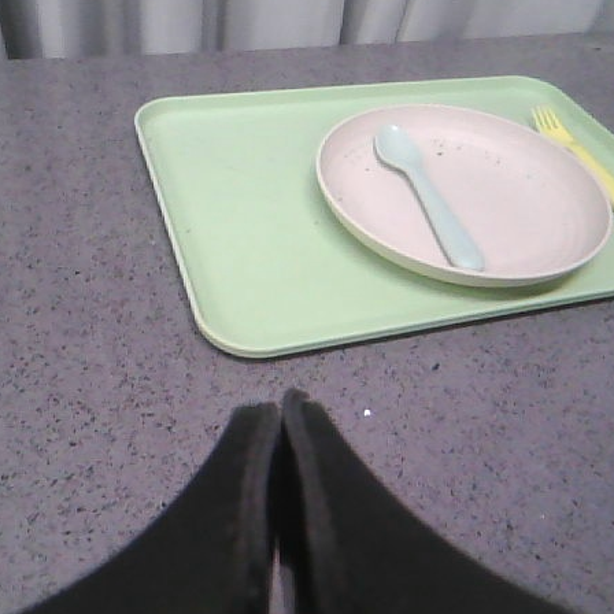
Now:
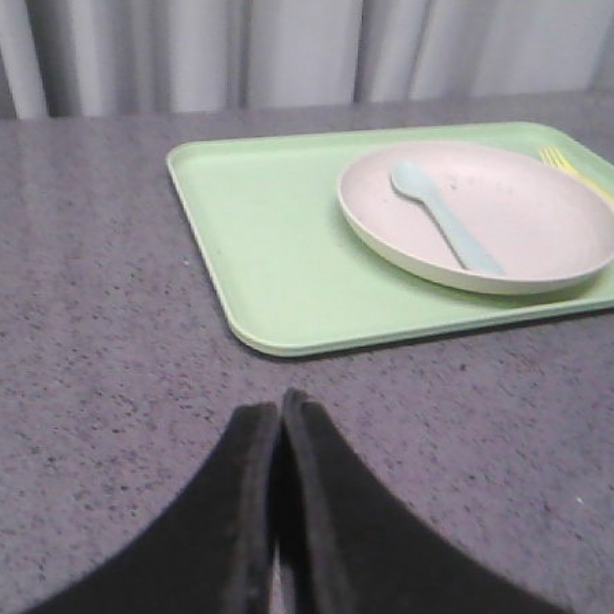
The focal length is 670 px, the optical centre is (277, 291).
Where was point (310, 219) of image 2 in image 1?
[285, 191]
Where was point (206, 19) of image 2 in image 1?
out of view
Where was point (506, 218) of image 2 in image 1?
[491, 191]
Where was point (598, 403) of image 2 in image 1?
[570, 410]
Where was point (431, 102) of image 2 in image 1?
[422, 45]
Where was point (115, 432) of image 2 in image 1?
[72, 445]
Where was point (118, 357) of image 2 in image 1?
[77, 355]
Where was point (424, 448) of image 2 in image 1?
[391, 462]
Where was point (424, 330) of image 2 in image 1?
[397, 329]
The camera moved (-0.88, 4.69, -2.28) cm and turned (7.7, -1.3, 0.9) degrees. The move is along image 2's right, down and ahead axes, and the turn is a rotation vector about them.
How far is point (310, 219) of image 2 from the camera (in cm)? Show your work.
Match in image 1: (285, 191)
Lens distortion: small
With the camera's turn undone = (285, 191) rotated by (-7.7, 1.3, -0.9) degrees = (299, 282)
Shift in y = 282 - 219 = 63 px
Pixels from centre = 282 - 291 = -9 px
Depth = (focal length * move down - pixels from centre * move ahead) / shift = (670 * 4.69 - (-9) * (-2.28)) / 63 = (3142.3 - 20.52) / 63 = 3121.78 / 63 = 49.6 cm
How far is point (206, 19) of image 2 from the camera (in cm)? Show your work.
Match in image 1: out of view, so can't triangulate
Depth: about 62.4 cm
